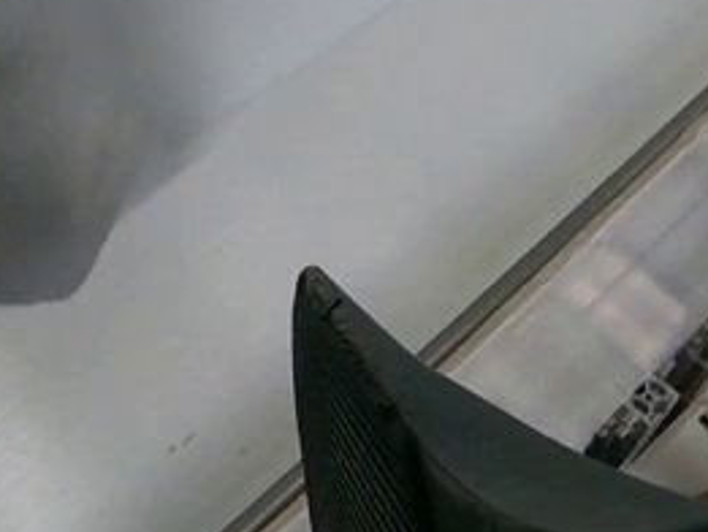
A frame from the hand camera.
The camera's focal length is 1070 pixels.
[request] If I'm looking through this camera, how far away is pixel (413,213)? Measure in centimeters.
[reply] 26.1
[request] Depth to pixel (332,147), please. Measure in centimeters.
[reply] 20.2
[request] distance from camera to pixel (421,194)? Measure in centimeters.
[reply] 25.7
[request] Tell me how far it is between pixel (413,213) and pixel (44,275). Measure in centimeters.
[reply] 12.1
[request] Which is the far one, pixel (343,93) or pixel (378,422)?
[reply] pixel (343,93)
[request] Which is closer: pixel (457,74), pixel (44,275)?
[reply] pixel (44,275)
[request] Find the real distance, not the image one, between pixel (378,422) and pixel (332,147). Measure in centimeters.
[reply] 11.2
